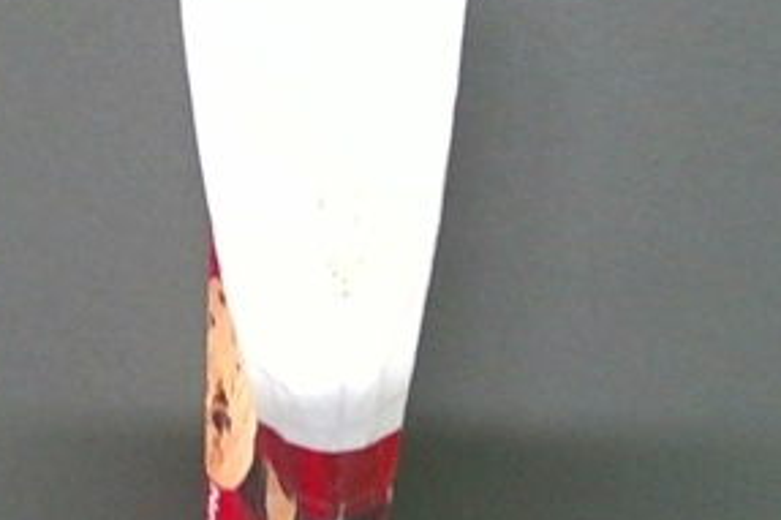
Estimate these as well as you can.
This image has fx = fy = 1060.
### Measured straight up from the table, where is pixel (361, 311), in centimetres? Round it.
approximately 9 cm

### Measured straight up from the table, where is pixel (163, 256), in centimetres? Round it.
approximately 0 cm

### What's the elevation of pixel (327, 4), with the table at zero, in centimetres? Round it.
approximately 9 cm

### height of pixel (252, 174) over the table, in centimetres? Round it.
approximately 9 cm

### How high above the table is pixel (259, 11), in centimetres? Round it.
approximately 9 cm

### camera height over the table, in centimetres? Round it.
approximately 24 cm

